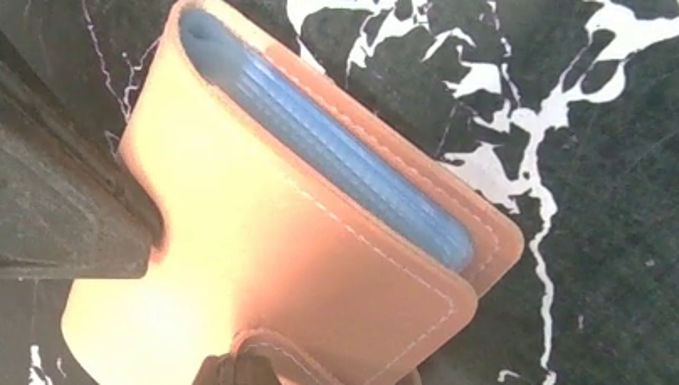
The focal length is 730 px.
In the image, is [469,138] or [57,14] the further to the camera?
[57,14]

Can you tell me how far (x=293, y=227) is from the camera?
0.439 ft

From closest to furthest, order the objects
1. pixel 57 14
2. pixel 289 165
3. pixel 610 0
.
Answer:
pixel 610 0, pixel 289 165, pixel 57 14

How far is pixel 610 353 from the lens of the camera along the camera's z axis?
0.436ft

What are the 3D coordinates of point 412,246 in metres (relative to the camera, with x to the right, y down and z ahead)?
(0.012, 0.009, 0.126)

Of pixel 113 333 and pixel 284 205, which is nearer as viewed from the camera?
pixel 284 205

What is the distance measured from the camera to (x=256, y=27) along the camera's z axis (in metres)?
0.136

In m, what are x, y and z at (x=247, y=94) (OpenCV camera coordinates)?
(-0.017, -0.017, 0.133)

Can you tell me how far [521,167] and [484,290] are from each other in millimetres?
24

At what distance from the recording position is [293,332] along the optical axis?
0.144 m

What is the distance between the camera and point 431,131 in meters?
0.130

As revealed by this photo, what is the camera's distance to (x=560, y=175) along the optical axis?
0.123m

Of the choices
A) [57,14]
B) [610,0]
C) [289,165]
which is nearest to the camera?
[610,0]

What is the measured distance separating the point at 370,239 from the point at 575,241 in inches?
1.33

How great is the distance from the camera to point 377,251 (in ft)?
0.419

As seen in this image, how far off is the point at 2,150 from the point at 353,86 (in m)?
0.062

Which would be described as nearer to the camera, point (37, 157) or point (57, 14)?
point (37, 157)

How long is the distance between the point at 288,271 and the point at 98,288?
0.188ft

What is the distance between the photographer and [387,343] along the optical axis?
13.5 centimetres

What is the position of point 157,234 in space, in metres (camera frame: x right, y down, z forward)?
(-0.038, 0.009, 0.148)

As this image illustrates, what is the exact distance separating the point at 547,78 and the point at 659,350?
5.1 centimetres

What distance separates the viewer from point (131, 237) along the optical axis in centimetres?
14.2
